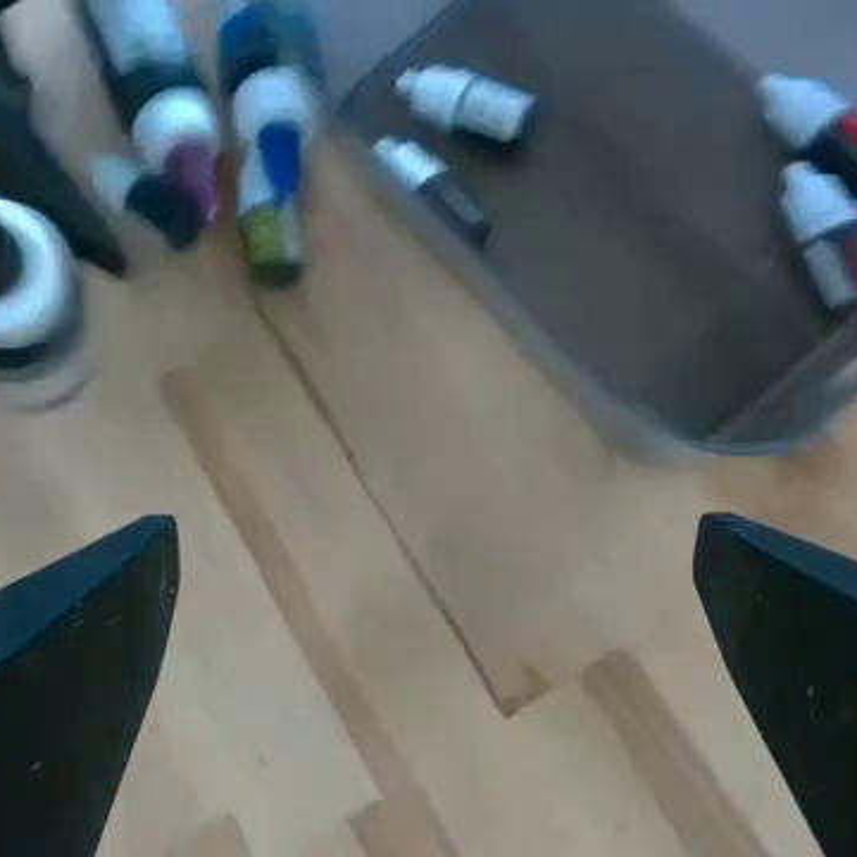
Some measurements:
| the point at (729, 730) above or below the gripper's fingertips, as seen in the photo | below |
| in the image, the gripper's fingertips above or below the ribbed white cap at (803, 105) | below |
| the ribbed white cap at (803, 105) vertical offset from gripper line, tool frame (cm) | 6.5 up |
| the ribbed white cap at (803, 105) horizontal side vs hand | right |
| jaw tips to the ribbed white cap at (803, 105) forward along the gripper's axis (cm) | 16.4 |
